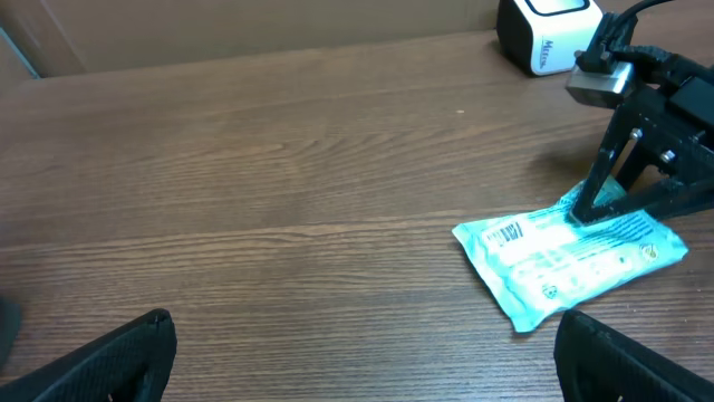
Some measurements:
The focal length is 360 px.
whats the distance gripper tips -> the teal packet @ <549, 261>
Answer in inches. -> 8 in
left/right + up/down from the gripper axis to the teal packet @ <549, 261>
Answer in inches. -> 5 in right; 3 in down
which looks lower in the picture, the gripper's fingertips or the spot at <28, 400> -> the spot at <28, 400>
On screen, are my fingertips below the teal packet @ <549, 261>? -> yes
